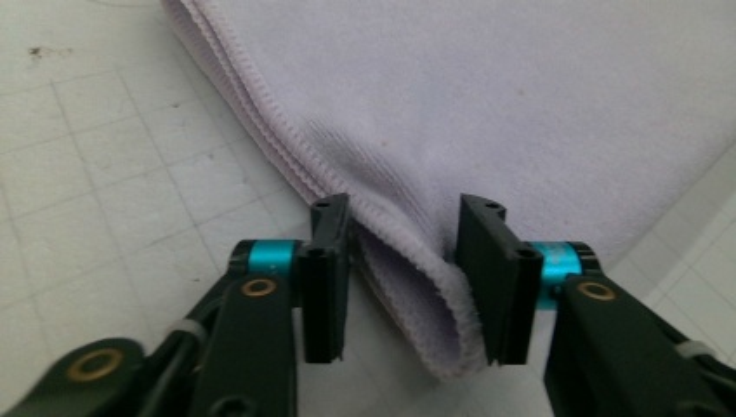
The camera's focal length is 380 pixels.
<question>Quick one: depth of the folded lilac towel at column 486, row 103 (inches)?</question>
<answer>Approximately 6.0 in.</answer>
<question>does the camera sit more than 7 in from pixel column 504, row 172
(Y/N)</question>
<answer>N.</answer>
<question>Say the depth of pixel column 538, row 94. In inches, please.</question>
<answer>Approximately 6.5 in.</answer>
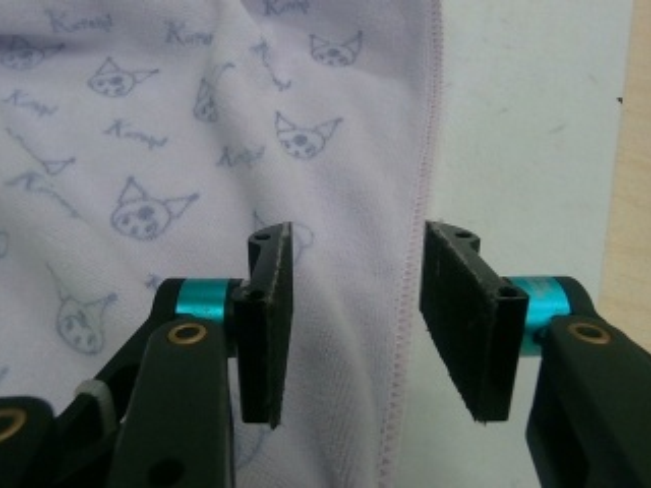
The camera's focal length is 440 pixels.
<question>Quick one: depth of the towel at column 86, row 153 (inches)?</question>
<answer>Approximately 6.3 in.</answer>
<question>does the camera sit more than 7 in from pixel column 365, row 336
(Y/N)</question>
<answer>N.</answer>
<question>Say the depth of pixel column 212, row 340. In inches, please.</question>
<answer>Approximately 2.6 in.</answer>
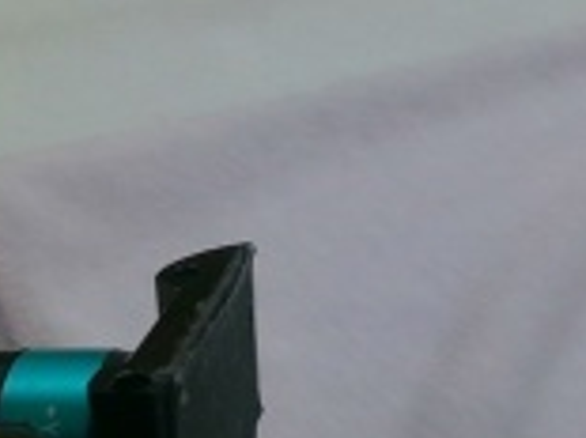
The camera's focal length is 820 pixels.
<question>Quick one: depth of the towel at column 485, row 194 (inches)?</question>
<answer>Approximately 9.8 in.</answer>
<question>does the camera sit more than 20 in from pixel column 500, row 326
(Y/N)</question>
<answer>N.</answer>
<question>Say the depth of pixel column 413, row 50. In inches, please.</question>
<answer>Approximately 11.9 in.</answer>
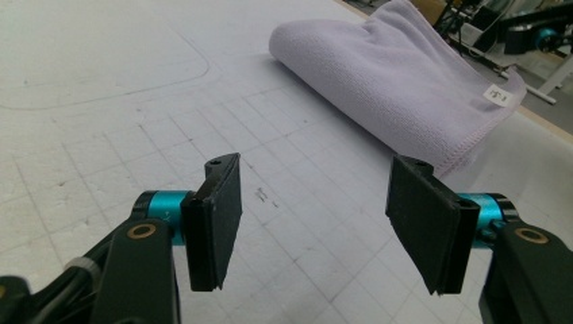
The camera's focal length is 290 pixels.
<question>Quick one: depth of the towel at column 406, row 80 (inches)?</question>
<answer>Approximately 9.5 in.</answer>
<question>does the camera sit more than 3 in from pixel column 416, row 290
(Y/N)</question>
<answer>Y.</answer>
<question>Say the depth of pixel column 150, row 95. In inches, please.</question>
<answer>Approximately 7.7 in.</answer>
